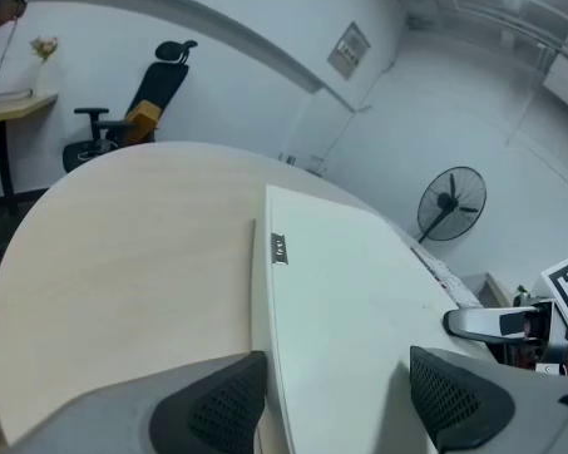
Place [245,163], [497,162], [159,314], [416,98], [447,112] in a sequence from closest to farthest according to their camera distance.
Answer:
1. [159,314]
2. [245,163]
3. [497,162]
4. [447,112]
5. [416,98]

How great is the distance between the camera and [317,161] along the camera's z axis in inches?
100.41

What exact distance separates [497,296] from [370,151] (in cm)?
212.8

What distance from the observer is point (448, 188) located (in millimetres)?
1326

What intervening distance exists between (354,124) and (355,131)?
0.096 meters

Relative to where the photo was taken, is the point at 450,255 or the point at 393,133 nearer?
the point at 450,255

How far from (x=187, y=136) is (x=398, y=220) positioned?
230.2 cm

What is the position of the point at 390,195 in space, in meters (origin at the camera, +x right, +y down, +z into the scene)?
(1.243, -0.421, 2.031)

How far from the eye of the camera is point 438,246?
1649mm

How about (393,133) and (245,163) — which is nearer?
(245,163)

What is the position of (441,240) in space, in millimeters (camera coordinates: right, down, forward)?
(1571, 84, 1485)

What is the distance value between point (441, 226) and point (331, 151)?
174.0cm

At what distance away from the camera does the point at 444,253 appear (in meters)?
1.596

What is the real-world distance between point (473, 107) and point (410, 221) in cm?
153.7

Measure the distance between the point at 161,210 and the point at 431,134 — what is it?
2476 mm

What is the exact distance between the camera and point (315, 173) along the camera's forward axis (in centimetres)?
264.9

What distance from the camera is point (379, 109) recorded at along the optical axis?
204.8cm

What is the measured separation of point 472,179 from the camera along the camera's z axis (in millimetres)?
1194

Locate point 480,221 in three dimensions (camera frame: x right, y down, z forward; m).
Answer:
(2.002, -0.149, 1.317)

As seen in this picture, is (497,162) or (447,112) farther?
(447,112)

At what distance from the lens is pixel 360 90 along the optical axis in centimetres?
205.4

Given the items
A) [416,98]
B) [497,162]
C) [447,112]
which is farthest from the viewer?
[416,98]

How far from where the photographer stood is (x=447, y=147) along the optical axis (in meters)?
1.541
